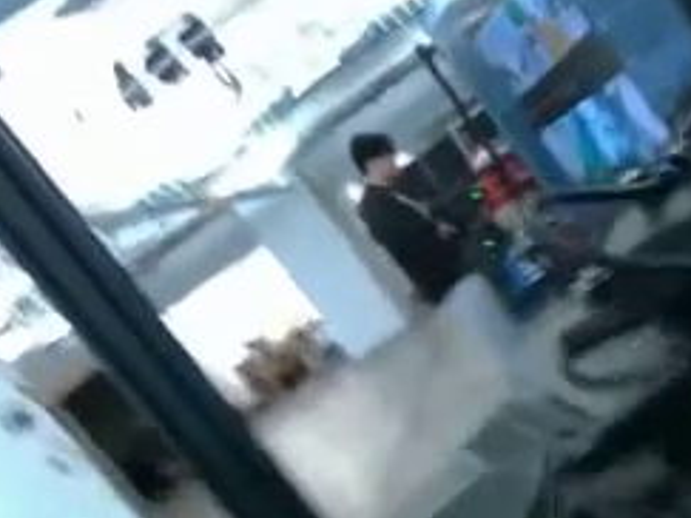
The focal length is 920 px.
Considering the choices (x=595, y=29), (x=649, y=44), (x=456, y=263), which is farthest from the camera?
(x=456, y=263)

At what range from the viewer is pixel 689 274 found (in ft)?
1.13

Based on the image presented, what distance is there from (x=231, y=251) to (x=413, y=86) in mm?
1344

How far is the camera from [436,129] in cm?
521.2

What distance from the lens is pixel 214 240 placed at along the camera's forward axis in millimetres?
5356

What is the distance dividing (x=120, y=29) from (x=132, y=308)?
4.85 meters

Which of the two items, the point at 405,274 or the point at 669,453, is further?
the point at 405,274

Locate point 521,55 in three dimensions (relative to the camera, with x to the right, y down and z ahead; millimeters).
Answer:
(223, -257, 1168)

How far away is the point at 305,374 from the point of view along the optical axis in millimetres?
5481

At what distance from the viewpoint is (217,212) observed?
5.32 meters

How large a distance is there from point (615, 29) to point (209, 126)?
4.49 metres

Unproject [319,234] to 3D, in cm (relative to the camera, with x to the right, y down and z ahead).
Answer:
(-11.3, -12.9, 533.9)

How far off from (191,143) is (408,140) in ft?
3.72

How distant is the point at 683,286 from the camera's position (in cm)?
34.9

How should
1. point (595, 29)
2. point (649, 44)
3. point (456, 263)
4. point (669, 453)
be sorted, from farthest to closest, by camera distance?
1. point (456, 263)
2. point (595, 29)
3. point (649, 44)
4. point (669, 453)

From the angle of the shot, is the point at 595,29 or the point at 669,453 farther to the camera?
the point at 595,29

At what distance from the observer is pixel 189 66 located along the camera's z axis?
5.24 meters

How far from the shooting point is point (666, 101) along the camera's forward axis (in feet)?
2.90

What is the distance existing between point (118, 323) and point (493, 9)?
0.75m

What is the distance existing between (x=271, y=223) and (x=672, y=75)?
453.8 cm

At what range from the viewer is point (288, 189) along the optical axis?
5.30 meters

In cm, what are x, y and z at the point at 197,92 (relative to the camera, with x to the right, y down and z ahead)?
(-72.9, -86.4, 524.6)

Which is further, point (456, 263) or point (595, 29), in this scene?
point (456, 263)
